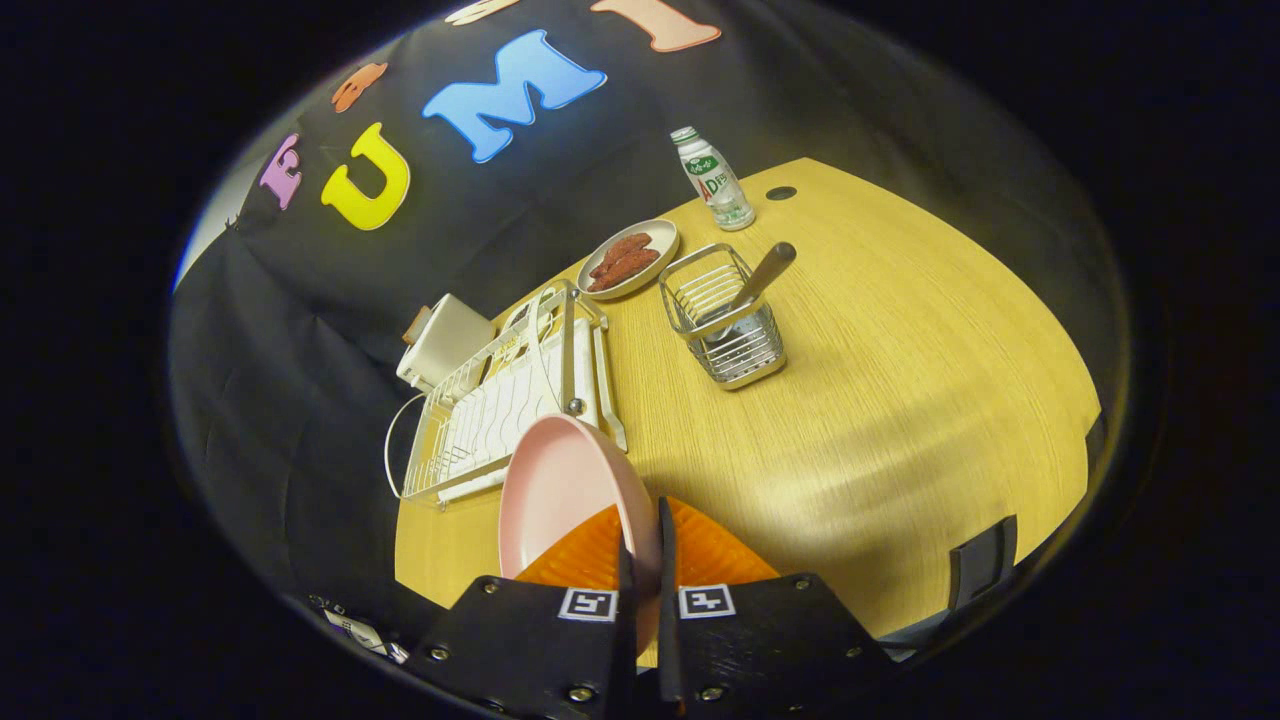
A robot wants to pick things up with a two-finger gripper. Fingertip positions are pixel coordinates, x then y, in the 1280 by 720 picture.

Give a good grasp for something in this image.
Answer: [[661, 344], [707, 320]]

